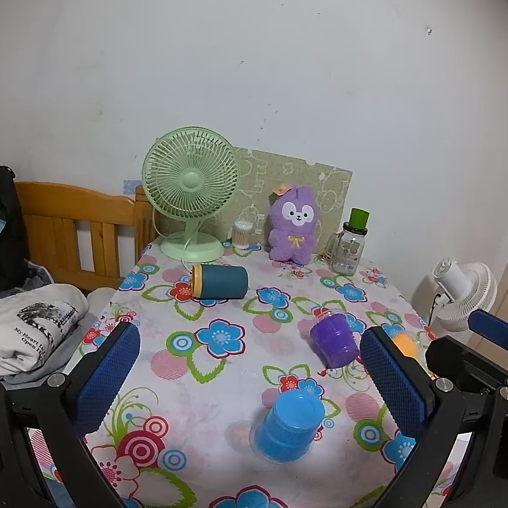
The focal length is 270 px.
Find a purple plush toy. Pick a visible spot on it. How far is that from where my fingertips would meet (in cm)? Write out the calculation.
Where the fingertips would meet: at (247, 316), depth ≈ 13.1 cm
Purple plush toy: at (292, 225), depth ≈ 71.9 cm
Forward = object depth - fingertip depth = 71.9 - 13.1 = 58.8 cm
Right of the fingertips ≈ 12.2 cm
Down from the fingertips ≈ -9.5 cm
Straight-line distance = sqrt(forward^2 + right^2 + down^2) = sqrt(58.8^2 + 12.2^2 + (-9.5)^2) = 60.8 cm
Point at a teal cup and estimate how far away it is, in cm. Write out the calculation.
Pixel: (220, 281)
Opposite edges: (190, 282), (248, 282)
Span in the image = 248 - 190 = 58 px
Physical span ≈ 11.5 cm
Depth = focal length * physical span / span in the image = 270 * 11.5 / 58 = 53.5 cm
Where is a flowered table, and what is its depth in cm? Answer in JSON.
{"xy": [202, 378], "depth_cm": 33.9}
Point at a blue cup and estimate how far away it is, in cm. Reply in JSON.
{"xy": [289, 426], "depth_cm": 20.9}
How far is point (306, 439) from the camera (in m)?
0.22
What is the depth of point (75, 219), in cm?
74.4
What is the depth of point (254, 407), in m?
0.30
